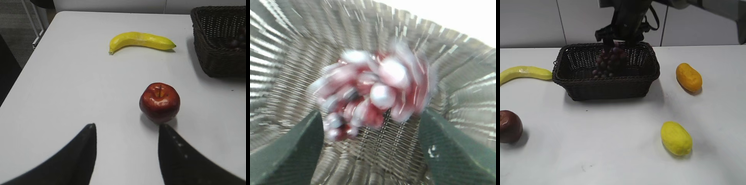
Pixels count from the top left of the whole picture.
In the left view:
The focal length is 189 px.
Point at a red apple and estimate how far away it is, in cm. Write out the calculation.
Location: (159, 102)
Edges: (146, 88), (174, 116)
Size in the image = sqrt((174 - 146)**2 + (116 - 88)**2) = 40 px
True size ~ 6.9 cm
Distance = focal length * true size / size in the image = 189 * 6.9 / 40 = 32.6 cm
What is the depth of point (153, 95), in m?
0.332
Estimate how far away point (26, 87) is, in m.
0.433
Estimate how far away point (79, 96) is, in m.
0.414
